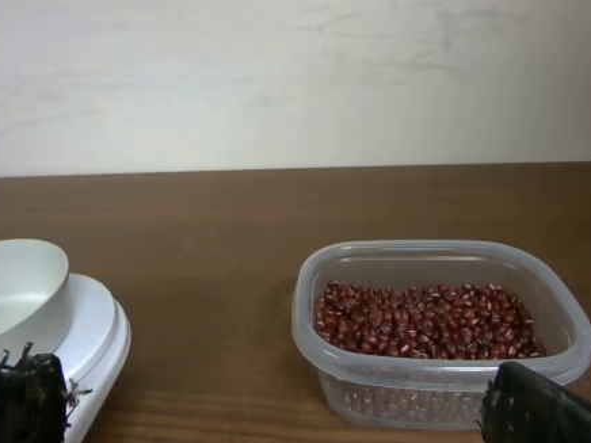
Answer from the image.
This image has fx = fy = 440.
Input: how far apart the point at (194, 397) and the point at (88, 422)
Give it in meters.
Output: approx 0.066 meters
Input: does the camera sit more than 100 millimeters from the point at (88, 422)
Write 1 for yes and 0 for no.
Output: 1
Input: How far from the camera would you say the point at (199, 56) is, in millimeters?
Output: Somewhere near 562 millimeters.
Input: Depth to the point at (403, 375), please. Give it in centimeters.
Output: Its depth is about 22.2 centimeters.
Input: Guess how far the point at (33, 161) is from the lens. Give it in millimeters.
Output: 650 millimeters, roughly.
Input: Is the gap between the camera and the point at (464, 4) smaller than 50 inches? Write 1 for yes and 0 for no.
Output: 1
